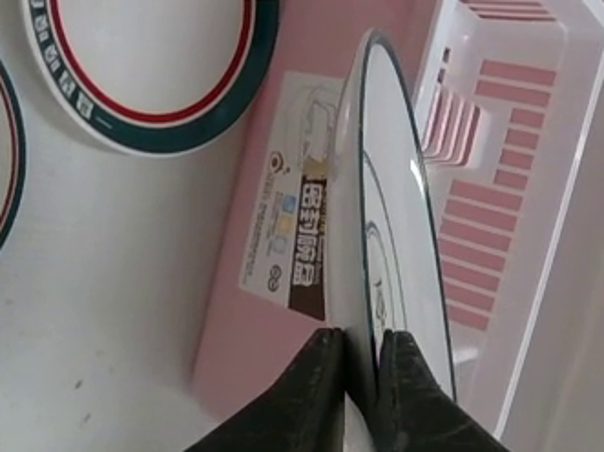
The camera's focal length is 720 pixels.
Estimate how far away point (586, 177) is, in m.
0.904
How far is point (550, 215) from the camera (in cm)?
65.9
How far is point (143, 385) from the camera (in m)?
0.487
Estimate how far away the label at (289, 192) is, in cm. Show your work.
Real size ≈ 15.2 cm
Opposite edges: (281, 305), (299, 73)
Size in pixels = √((299 − 281)² + (305 − 73)²) = 233 px
Depth = focal length × real size / size in pixels = 720 × 15.2 / 233 = 47.0 cm
